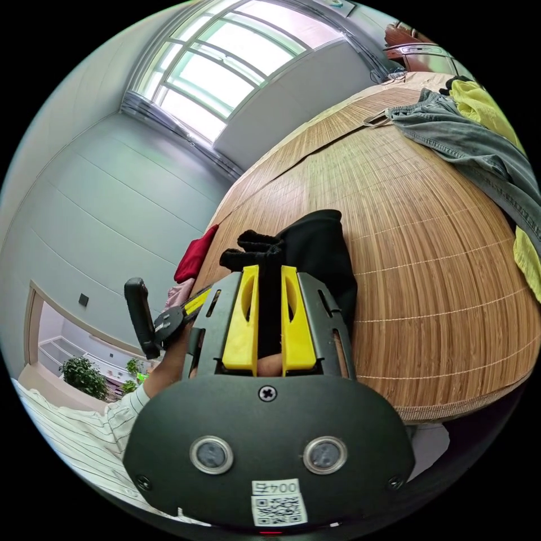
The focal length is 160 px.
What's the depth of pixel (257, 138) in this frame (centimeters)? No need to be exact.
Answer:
164
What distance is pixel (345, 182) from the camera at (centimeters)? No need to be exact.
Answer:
32
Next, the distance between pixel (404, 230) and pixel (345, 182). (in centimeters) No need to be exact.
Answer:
21
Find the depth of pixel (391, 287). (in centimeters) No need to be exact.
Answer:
16
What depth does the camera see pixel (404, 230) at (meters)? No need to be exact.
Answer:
0.18
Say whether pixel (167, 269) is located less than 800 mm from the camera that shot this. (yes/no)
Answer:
No.
